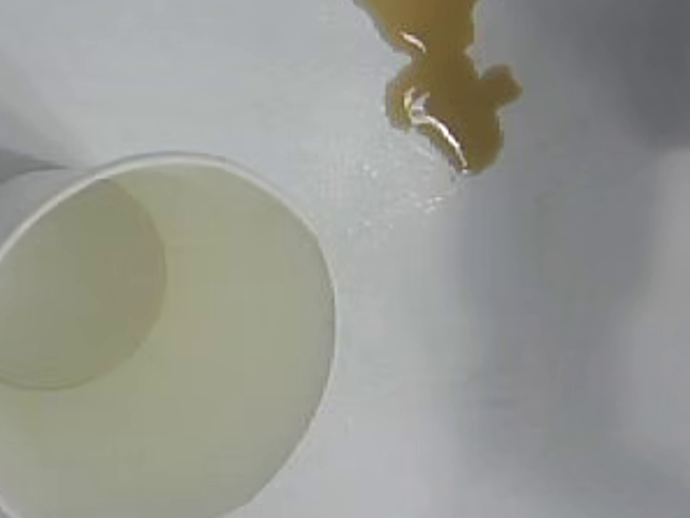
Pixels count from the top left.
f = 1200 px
<question>Which object has the greater depth, pixel (115, 52) or pixel (382, 312)? Reply in plain English.</question>
<answer>For pixel (115, 52) versus pixel (382, 312), the deeper object is pixel (382, 312).</answer>
<question>Pixel (75, 409) is how far from the camera? No need to be exact. Reply in plain English.</question>
<answer>Seen from the camera, pixel (75, 409) lies at a depth of 26 cm.</answer>
<question>Along the viewing direction, how far away is pixel (442, 516)? No need to be exact. Reply in plain English.</question>
<answer>The depth of pixel (442, 516) is 33 cm.</answer>
<question>Range to pixel (595, 437)? No need to be exact. Reply in plain English.</question>
<answer>Seen from the camera, pixel (595, 437) lies at a depth of 35 cm.</answer>
<question>From the camera, how far is pixel (447, 200)? No need to be exact. Reply in plain English.</question>
<answer>Relative to the camera, pixel (447, 200) sits at a depth of 31 cm.</answer>
<question>What's the camera's distance to pixel (342, 484)? No need to be exact. Reply in plain English.</question>
<answer>Pixel (342, 484) lies at roughly 31 cm from the camera.</answer>
<question>Measure how far pixel (342, 484) and pixel (447, 200) are from each other. No need to be exact. Reply in plain English.</question>
<answer>The segment joining pixel (342, 484) and pixel (447, 200) has a length of 8 cm.</answer>
